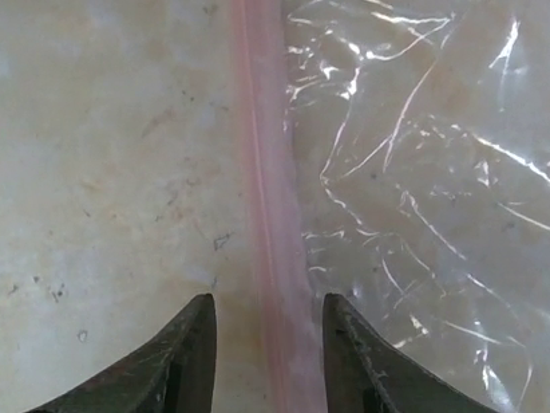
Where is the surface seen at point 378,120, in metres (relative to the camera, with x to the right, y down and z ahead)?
(0.031, -0.026, 0.177)

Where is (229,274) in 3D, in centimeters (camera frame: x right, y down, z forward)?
(-1.3, 2.0, 16.6)

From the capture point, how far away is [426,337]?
0.559 ft

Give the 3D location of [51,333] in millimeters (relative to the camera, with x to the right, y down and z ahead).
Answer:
(-61, 35, 159)

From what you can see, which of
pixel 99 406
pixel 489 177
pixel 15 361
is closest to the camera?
pixel 99 406

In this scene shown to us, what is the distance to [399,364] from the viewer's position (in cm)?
9.9

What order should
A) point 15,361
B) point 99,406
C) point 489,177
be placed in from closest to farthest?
1. point 99,406
2. point 15,361
3. point 489,177

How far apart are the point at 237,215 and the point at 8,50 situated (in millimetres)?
80

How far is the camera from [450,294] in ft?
0.567

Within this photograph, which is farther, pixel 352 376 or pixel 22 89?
pixel 22 89

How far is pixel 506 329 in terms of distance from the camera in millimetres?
174

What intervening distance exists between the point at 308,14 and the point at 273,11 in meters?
0.011

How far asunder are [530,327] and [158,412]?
134mm

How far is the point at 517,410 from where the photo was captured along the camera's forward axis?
0.561ft

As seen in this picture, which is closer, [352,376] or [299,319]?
[352,376]

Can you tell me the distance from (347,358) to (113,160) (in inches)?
3.73

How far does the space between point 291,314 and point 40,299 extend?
70 millimetres

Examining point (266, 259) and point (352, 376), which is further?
point (266, 259)

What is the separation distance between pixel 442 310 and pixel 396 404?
99 millimetres

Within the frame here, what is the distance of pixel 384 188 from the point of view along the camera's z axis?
0.175 meters

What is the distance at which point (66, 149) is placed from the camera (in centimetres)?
16.5

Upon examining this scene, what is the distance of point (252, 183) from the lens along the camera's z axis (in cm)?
17.0

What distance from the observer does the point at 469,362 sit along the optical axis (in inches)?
6.73
